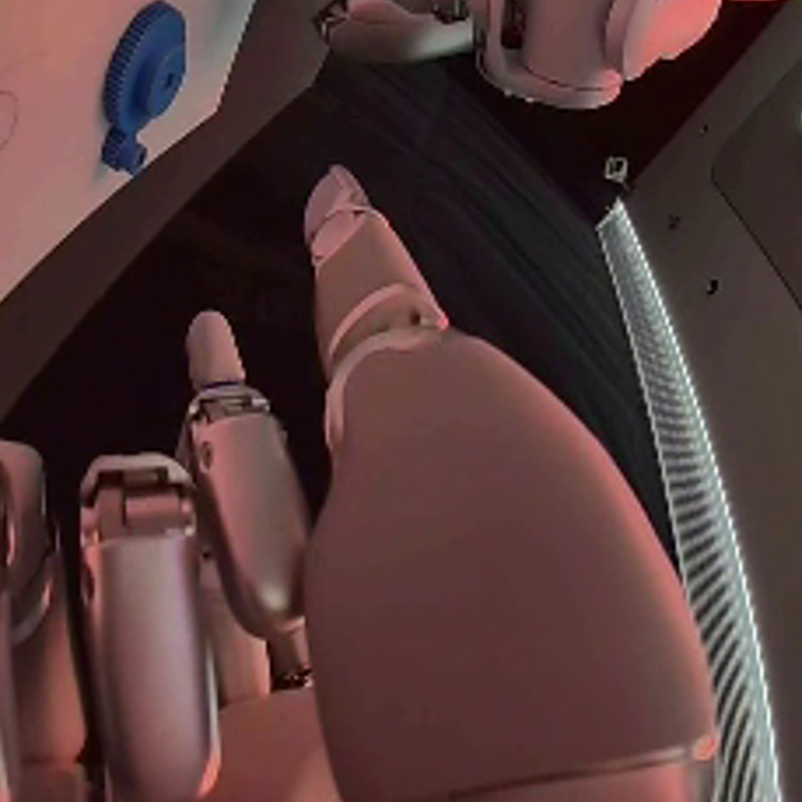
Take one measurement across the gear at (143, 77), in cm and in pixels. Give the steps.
Physical size ≈ 7.8 cm
Endpoints: (109, 164), (172, 8)
Size in pixels = sqrt((172 - 109)^2 + (164 - 8)^2) = 168 px
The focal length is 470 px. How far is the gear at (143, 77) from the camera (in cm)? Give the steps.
Distance from the camera = focal length * physical size / size in pixels = 470 * 7.8 / 168 = 21.8 cm
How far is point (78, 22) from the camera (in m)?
0.155
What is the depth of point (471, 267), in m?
1.455
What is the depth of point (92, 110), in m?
0.204
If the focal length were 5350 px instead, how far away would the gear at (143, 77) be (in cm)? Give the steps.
Distance from the camera = focal length * physical size / size in pixels = 5350 * 7.8 / 168 = 248.4 cm
